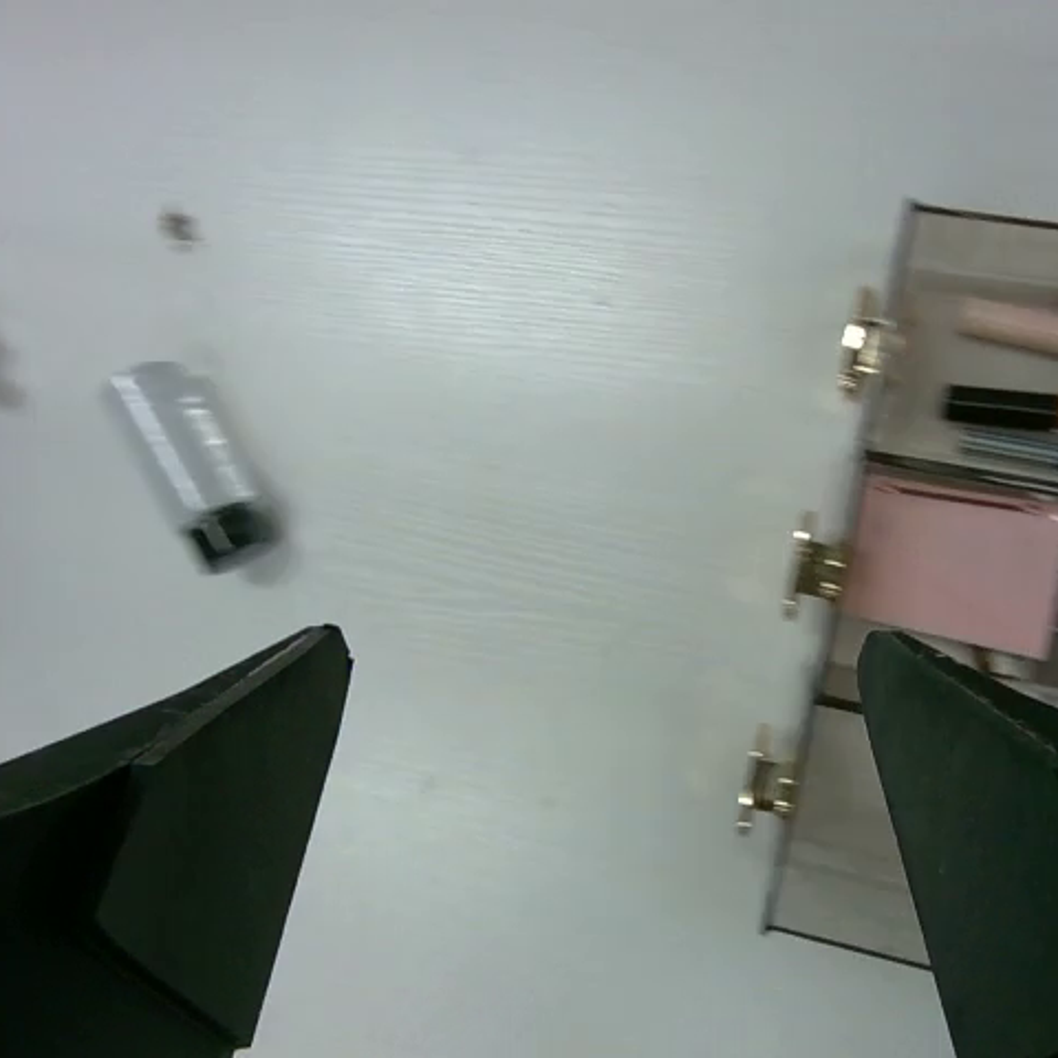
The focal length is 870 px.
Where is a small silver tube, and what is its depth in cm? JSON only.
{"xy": [195, 463], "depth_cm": 35.9}
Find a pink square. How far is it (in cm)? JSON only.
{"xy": [959, 569], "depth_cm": 29.5}
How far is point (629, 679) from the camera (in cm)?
35.1
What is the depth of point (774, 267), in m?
0.334
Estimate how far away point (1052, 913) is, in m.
0.085
